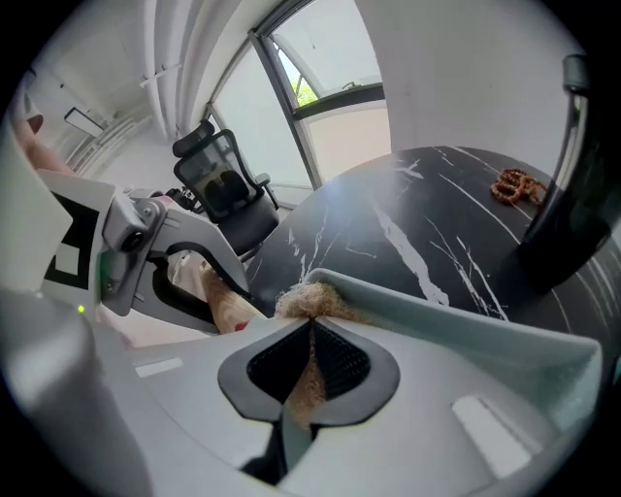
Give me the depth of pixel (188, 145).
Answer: ~738 millimetres
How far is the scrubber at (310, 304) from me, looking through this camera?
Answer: ~112 millimetres
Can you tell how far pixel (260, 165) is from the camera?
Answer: ~2057 millimetres
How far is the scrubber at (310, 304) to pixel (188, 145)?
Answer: ~1316 millimetres
